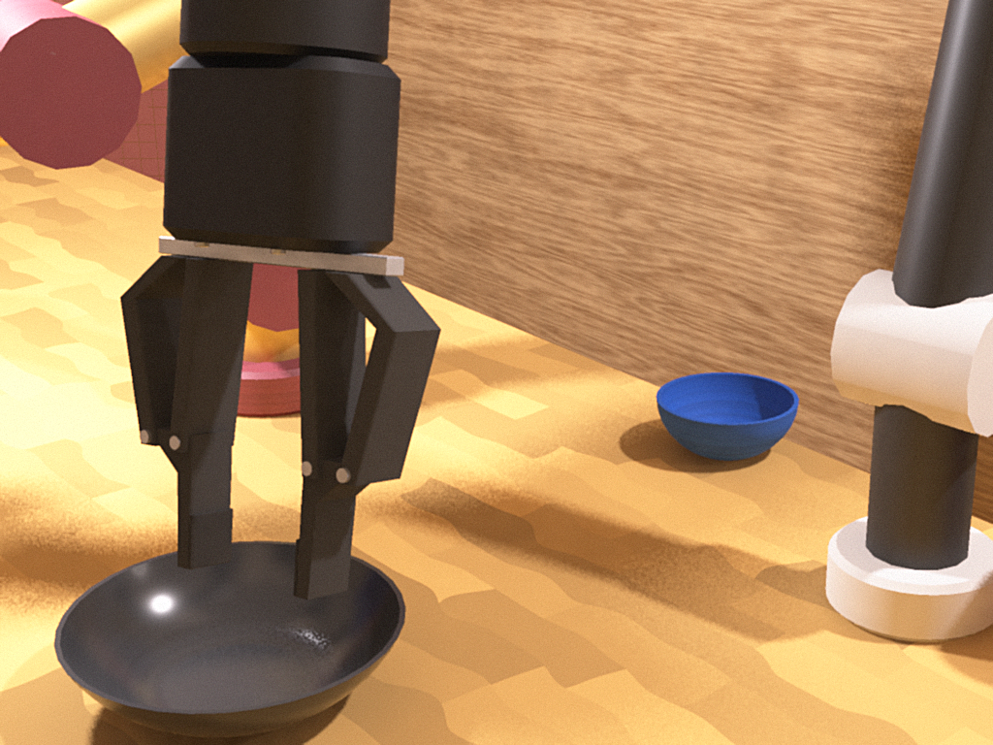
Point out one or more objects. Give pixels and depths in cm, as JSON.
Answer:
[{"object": "bowl", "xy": [226, 641], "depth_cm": 90.8}]

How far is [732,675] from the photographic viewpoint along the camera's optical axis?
0.874 m

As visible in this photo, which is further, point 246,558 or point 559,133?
point 559,133

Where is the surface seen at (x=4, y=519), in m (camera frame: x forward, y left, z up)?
(1.068, 0.315, -0.094)

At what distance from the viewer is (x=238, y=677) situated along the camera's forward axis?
34.40 inches

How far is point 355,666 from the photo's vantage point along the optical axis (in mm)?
864

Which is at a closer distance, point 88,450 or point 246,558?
point 246,558

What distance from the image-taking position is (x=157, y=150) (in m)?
3.600

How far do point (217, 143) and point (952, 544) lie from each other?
20.86 inches

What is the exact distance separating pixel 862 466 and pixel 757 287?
0.679ft

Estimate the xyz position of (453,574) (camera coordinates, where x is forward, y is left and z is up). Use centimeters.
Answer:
(98.6, 2.6, -12.0)

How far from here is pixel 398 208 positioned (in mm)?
2173

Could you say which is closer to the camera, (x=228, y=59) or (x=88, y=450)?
(x=228, y=59)

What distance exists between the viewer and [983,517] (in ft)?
4.944

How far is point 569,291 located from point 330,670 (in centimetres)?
108.7

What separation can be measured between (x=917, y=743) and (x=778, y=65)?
0.904 metres

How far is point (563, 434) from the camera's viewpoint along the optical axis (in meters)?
1.182

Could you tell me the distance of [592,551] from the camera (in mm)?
1011
